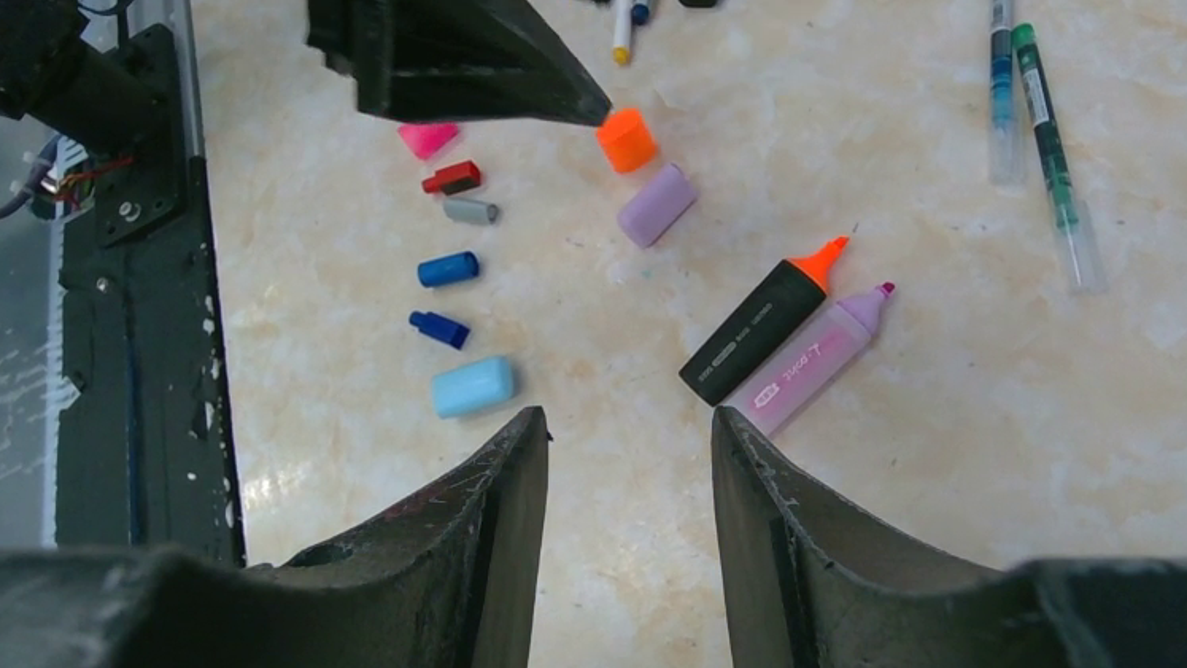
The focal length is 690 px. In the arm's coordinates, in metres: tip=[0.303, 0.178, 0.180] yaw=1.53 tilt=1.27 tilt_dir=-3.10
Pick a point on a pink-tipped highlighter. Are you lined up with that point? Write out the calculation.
Pink-tipped highlighter: at (790, 379)
Where the gripper would land if it went straight down: (734, 518)
Error right in the picture ≈ 0.029 m
Error up in the picture ≈ 0.056 m
Picture right, in the arm's axes = (cos(yaw), sin(yaw)) = (cos(1.53), sin(1.53)) = (0.041, 0.999)
Picture up, in the arm's axes = (-sin(yaw), cos(yaw)) = (-0.999, 0.041)
Move = error right × picture right + error up × picture up = 0.029 × (0.041, 0.999) + 0.056 × (-0.999, 0.041) = (-0.055, 0.031) m
Goal = tip + move = (0.303, 0.178) + (-0.055, 0.031) = (0.248, 0.209) m
Distance to move = √((-0.055)² + 0.031²) = 0.063 m
Lined up (within 0.02 m)? 0.063 ≥ 0.02, so no
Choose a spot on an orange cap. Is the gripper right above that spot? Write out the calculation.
Orange cap: at (626, 142)
Where the gripper would land if it went straight down: (734, 518)
Error right in the picture ≈ -0.046 m
Error up in the picture ≈ 0.187 m
Picture right, in the arm's axes = (cos(yaw), sin(yaw)) = (cos(1.53), sin(1.53)) = (0.041, 0.999)
Picture up, in the arm's axes = (-sin(yaw), cos(yaw)) = (-0.999, 0.041)
Move = error right × picture right + error up × picture up = -0.046 × (0.041, 0.999) + 0.187 × (-0.999, 0.041) = (-0.189, -0.038) m
Goal = tip + move = (0.303, 0.178) + (-0.189, -0.038) = (0.114, 0.140) m
Distance to move = √((-0.189)² + (-0.038)²) = 0.193 m
Lined up (within 0.02 m)? 0.193 ≥ 0.02, so no
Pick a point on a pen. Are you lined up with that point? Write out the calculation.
Pen: at (1071, 213)
Where the gripper would land if it went straight down: (734, 518)
Error right in the picture ≈ 0.154 m
Error up in the picture ≈ 0.121 m
Picture right, in the arm's axes = (cos(yaw), sin(yaw)) = (cos(1.53), sin(1.53)) = (0.041, 0.999)
Picture up, in the arm's axes = (-sin(yaw), cos(yaw)) = (-0.999, 0.041)
Move = error right × picture right + error up × picture up = 0.154 × (0.041, 0.999) + 0.121 × (-0.999, 0.041) = (-0.115, 0.159) m
Goal = tip + move = (0.303, 0.178) + (-0.115, 0.159) = (0.188, 0.337) m
Distance to move = √((-0.115)² + 0.159²) = 0.196 m
Lined up (within 0.02 m)? 0.196 ≥ 0.02, so no
